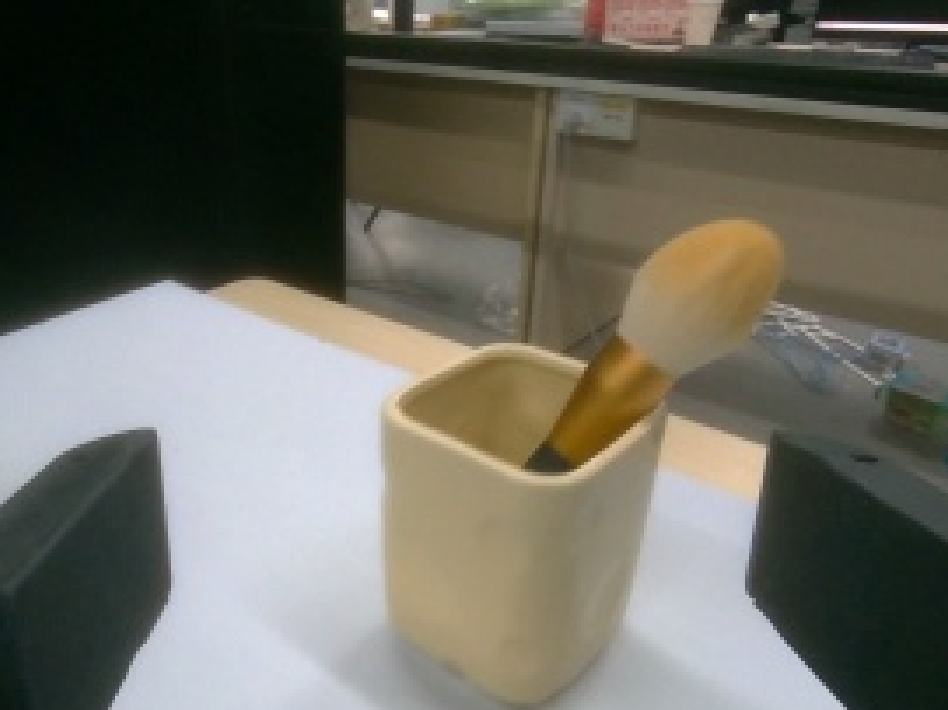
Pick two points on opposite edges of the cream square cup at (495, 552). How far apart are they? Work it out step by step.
Actual span ≈ 12.9 cm
Edges: (468, 676), (539, 351)
Span in the image = √((539 - 468)² + (676 - 351)²) = 333 px
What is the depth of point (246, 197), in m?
1.496
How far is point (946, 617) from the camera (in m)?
0.069
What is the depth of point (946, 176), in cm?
120.4
